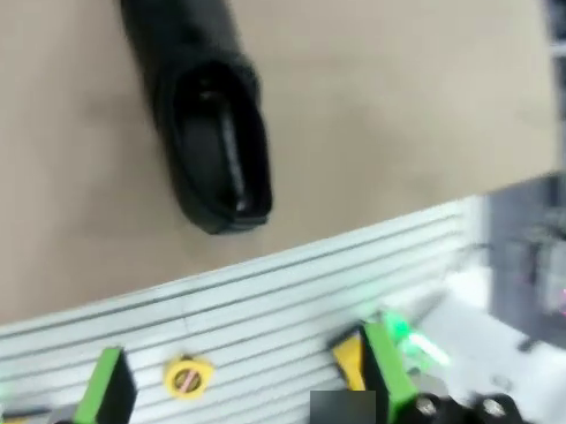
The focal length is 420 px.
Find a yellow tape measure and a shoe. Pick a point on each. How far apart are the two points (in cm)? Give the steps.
Yellow tape measure: at (186, 375), depth ≈ 52.8 cm
Shoe: at (202, 86), depth ≈ 27.1 cm
Offset across the image ≈ 29.3 cm
Depth offset = 52.8 − 27.1 = 25.7 cm
Straight-line distance = √(offset across the image² + depth offset²) = √(29.3² + 25.7²) = 39.0 cm
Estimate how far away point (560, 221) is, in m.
1.939
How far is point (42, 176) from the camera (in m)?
0.314
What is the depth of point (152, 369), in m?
0.534
